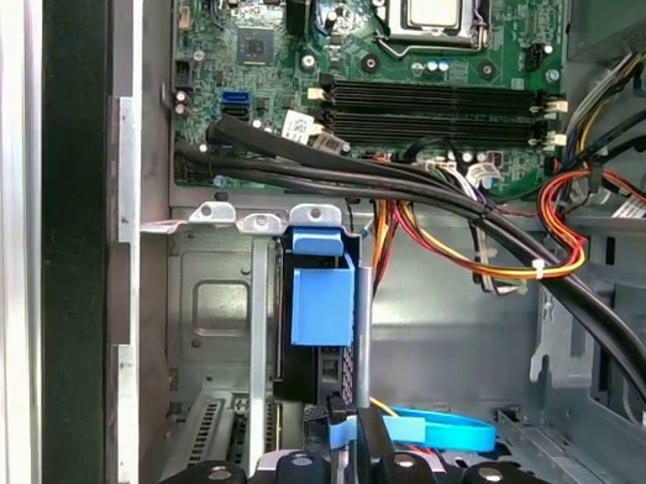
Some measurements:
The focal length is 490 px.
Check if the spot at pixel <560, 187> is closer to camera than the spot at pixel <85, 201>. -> No.
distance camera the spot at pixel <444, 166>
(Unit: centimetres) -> 28.8 cm.
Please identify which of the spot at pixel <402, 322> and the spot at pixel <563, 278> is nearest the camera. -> The spot at pixel <563, 278>.
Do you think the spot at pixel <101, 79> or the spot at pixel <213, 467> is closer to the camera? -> The spot at pixel <213, 467>.
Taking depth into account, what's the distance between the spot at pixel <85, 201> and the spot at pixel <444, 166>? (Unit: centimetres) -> 20.6 cm.
